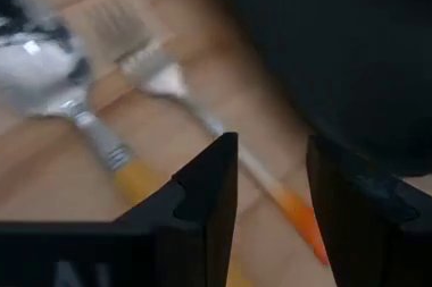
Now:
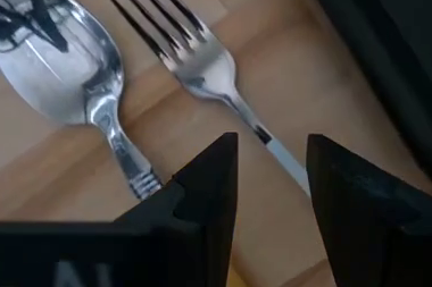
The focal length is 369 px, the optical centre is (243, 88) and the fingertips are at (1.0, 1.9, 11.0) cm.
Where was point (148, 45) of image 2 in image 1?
[109, 55]
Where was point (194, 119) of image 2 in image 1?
[147, 113]
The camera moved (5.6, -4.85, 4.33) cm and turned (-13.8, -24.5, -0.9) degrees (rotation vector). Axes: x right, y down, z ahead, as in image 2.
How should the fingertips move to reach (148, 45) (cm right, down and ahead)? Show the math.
Same point in image 1: (109, 55)
Lens distortion: small
Corrected for the turn = (109, 55) rotated by (13.8, 24.5, 0.9) degrees = (272, -36)
Shift in x = 272 - 148 = 124 px
Pixels from centre = 272 - 243 = 29 px
Depth = (focal length · move right - pixels from centre · move ahead) / shift = (369 · 5.6 - 29 · 4.33) / 124 = (2066.4 - 125.57) / 124 = 1940.83 / 124 = 15.7 cm
Right of the camera = (x - centre x) · depth / focal length = (148 - 243) · 15.7 / 369 = -4.0 cm
Down from the camera = (y - centre y) · depth / focal length = (45 - 88) · 15.7 / 369 = -1.8 cm
From the fingertips = (right, down, depth) - fingertips = (-4.0, -1.8, 15.7) - (1.0, 1.9, 11.0) = (-5.0, -3.7, 4.7) cm
If I closed now, would that point be between the fingertips? no
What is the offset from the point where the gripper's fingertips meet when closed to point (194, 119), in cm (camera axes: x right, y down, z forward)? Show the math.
Same point in image 1: (147, 113)
Lens distortion: small
Corrected for the turn = (147, 113) rotated by (13.8, 24.5, 0.9) degrees = (308, 22)
Shift in x = 308 - 194 = 114 px
Pixels from centre = 308 - 243 = 65 px
Depth = (focal length · move right - pixels from centre · move ahead) / shift = (369 · 5.6 - 65 · 4.33) / 114 = (2066.4 - 281.45) / 114 = 1784.95 / 114 = 15.7 cm
Right of the camera = (x - centre x) · depth / focal length = (194 - 243) · 15.7 / 369 = -2.1 cm
Down from the camera = (y - centre y) · depth / focal length = (119 - 88) · 15.7 / 369 = 1.3 cm
From the fingertips = (right, down, depth) - fingertips = (-2.1, 1.3, 15.7) - (1.0, 1.9, 11.0) = (-3.1, -0.6, 4.7) cm
If I closed now, would that point be between the fingertips? no
